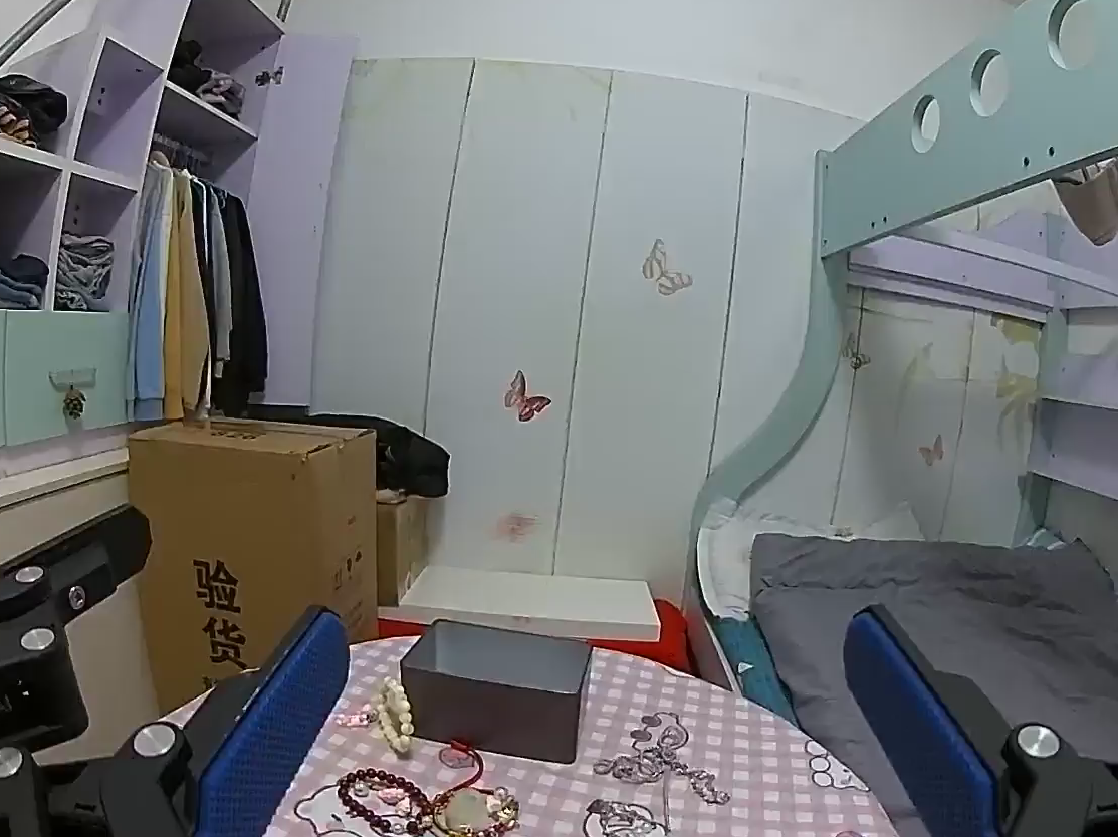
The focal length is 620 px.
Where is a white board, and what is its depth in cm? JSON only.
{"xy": [671, 162], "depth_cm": 160.4}
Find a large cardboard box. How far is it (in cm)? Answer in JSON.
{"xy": [403, 515], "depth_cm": 142.9}
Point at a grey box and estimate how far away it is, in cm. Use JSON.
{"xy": [503, 691], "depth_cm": 43.6}
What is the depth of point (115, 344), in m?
1.009
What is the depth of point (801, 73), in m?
1.588
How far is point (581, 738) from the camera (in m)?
0.478
